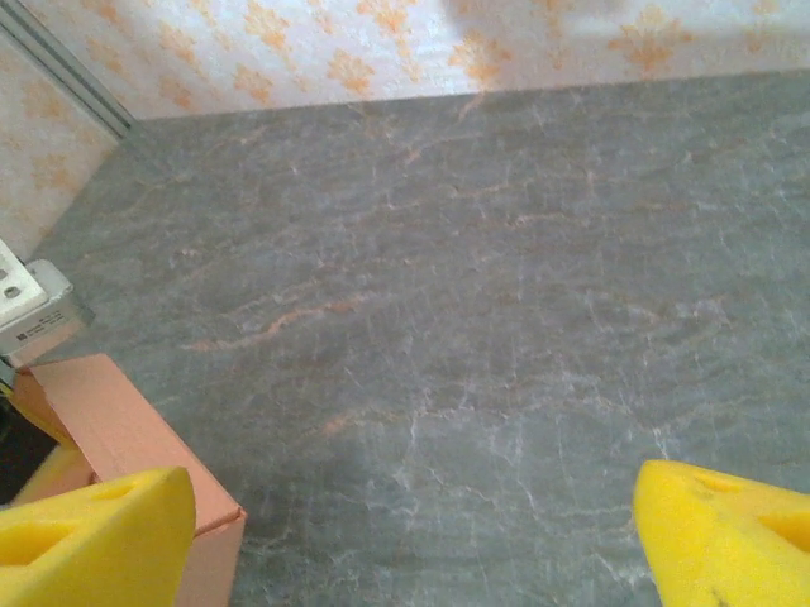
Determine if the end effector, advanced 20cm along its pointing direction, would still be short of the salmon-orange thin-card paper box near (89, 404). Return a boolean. false
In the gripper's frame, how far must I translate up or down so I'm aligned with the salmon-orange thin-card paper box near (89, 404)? down 8.3cm
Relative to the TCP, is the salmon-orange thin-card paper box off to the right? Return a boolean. false
